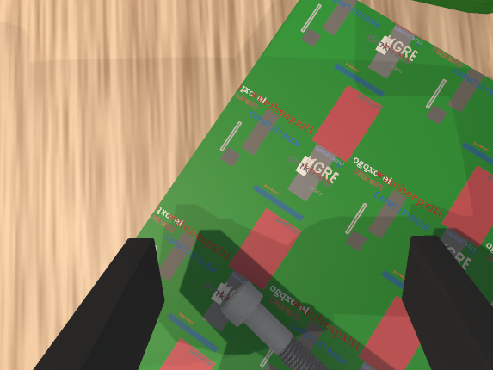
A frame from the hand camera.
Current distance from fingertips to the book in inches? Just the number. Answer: 1.4
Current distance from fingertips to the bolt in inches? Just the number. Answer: 0.8
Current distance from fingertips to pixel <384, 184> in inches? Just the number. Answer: 1.8
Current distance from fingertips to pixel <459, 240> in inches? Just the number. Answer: 2.4
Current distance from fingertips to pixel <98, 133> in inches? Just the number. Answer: 3.7
